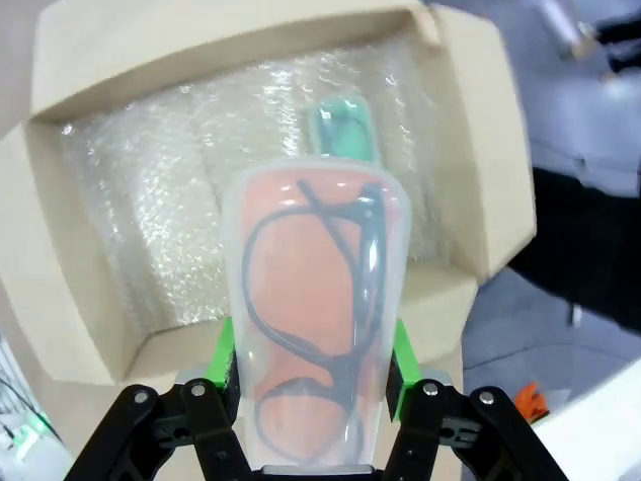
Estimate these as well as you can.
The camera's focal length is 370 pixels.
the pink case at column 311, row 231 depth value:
11 centimetres
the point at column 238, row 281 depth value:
12 centimetres
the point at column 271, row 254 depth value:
12 centimetres
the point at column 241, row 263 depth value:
12 centimetres
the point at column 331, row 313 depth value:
12 centimetres
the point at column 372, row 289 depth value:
12 centimetres
